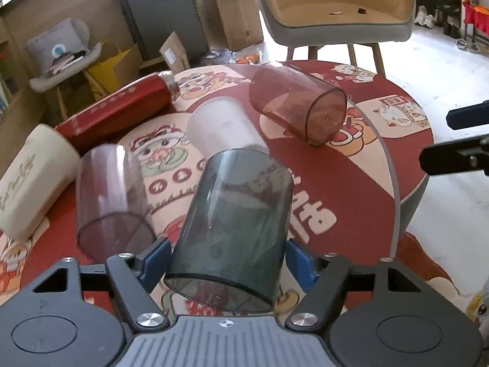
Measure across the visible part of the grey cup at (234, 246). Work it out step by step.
Actual size: about 9.2 cm
Endpoints: (213, 308), (266, 153)
Size in pixels = sqrt((266 - 213)^2 + (308 - 153)^2) = 164 px
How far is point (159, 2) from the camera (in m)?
1.300
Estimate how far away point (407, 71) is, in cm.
128.4
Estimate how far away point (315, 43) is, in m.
0.647
